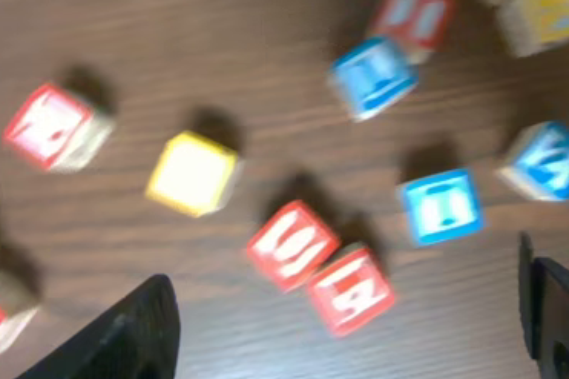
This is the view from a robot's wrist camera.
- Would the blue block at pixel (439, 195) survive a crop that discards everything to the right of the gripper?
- No.
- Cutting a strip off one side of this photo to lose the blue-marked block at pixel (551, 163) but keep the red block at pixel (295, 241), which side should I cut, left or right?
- Right.
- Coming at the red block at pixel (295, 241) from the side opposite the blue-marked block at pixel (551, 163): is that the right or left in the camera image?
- Left.
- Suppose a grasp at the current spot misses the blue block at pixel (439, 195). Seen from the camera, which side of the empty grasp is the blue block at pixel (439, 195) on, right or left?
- Right.
